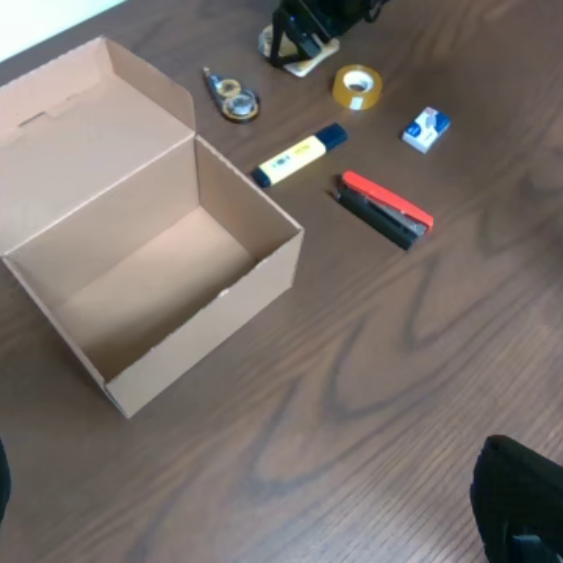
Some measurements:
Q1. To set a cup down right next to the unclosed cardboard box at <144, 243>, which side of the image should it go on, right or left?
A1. Left.

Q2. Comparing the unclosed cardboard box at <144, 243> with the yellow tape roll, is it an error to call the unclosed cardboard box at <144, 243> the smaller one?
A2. Yes.

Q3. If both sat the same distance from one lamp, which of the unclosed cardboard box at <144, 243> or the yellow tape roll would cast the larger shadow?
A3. The unclosed cardboard box.

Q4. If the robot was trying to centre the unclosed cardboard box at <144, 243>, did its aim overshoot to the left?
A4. No.

